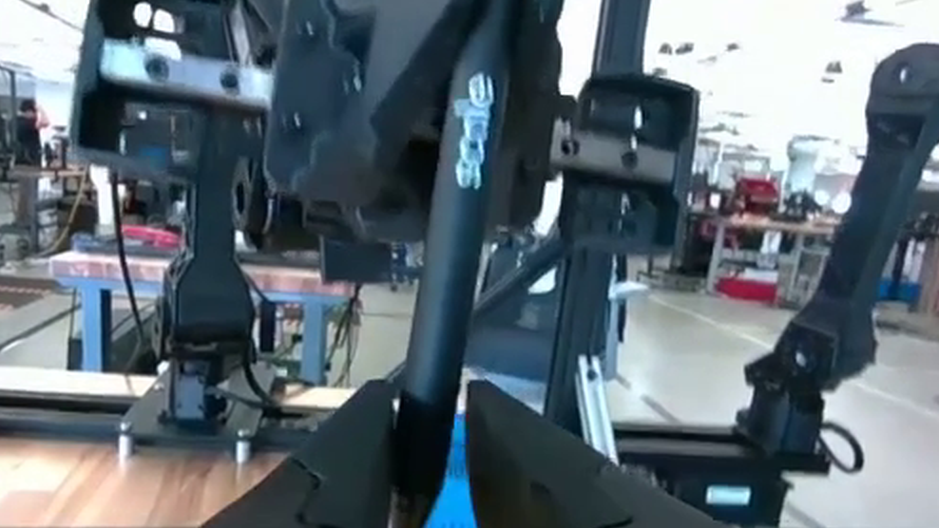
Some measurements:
Q: At what distance from the camera does the dark pen at (441, 318) appear?
A) 3.9 inches
B) 8.3 inches
A: A
Q: Which vertical way does the arm shift, in its camera's picture, to aim straight at the dark pen at (441, 318)?
A) up
B) down
A: A
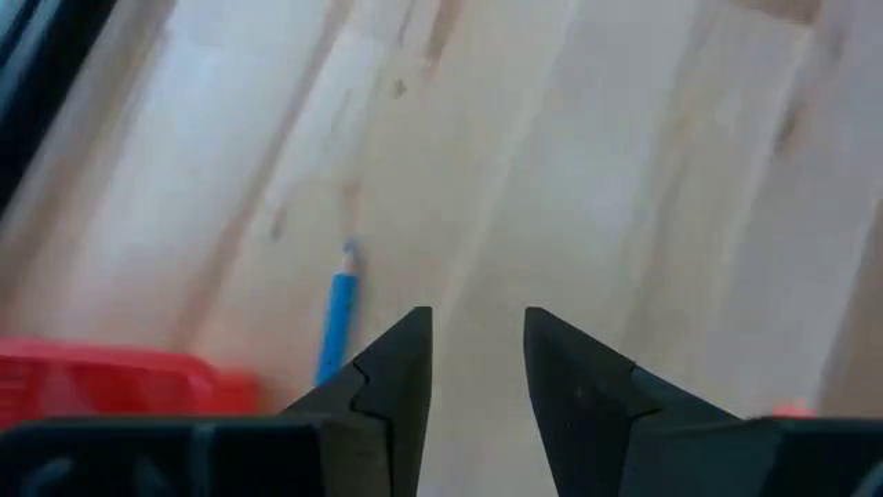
Q: At what distance from the camera does the long thin blue pen at (335, 307) appear?
A) 6.7 inches
B) 3.8 inches
A: A
